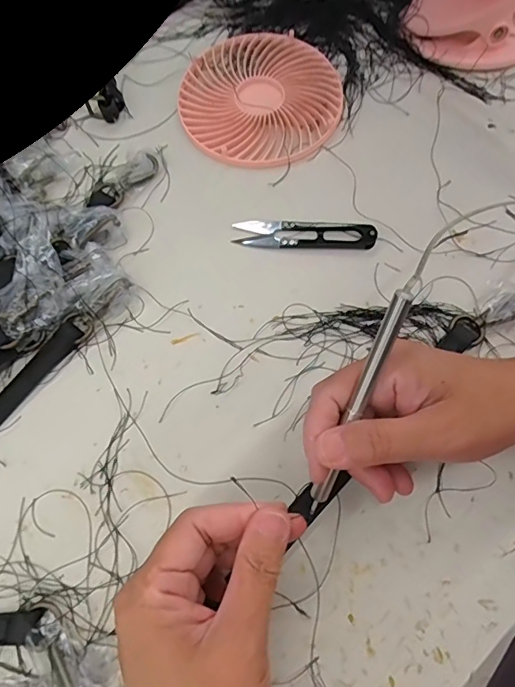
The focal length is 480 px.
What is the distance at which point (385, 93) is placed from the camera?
38.2 centimetres

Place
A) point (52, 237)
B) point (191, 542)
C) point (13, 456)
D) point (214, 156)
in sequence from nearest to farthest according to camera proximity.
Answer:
point (191, 542) → point (13, 456) → point (52, 237) → point (214, 156)

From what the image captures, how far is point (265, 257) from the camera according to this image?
1.127 ft

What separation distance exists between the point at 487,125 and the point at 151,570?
38.0 centimetres

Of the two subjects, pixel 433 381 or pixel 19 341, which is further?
pixel 19 341

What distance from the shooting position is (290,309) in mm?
330

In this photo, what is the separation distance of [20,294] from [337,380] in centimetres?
20.5

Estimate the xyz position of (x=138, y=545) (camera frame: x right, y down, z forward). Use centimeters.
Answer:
(-6.8, 11.6, 27.4)

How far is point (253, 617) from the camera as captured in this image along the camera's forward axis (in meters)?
0.198

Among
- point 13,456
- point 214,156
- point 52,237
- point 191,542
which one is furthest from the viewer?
point 214,156

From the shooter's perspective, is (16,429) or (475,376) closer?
(475,376)

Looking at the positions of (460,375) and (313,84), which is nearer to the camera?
(460,375)

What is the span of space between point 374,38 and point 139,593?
435 mm

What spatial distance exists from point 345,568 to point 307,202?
0.253 meters

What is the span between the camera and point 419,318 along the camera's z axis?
32.5 cm

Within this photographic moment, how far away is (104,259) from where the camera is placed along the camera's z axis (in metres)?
0.330

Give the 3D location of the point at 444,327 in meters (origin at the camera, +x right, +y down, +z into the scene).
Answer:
(0.127, -0.011, 0.323)

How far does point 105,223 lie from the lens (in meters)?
0.337

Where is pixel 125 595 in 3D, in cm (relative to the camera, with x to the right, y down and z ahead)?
(-5.6, 10.7, 20.1)

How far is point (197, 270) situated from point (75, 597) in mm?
217

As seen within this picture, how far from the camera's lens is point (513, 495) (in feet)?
0.927

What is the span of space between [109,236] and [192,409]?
145 mm

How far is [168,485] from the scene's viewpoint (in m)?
0.289
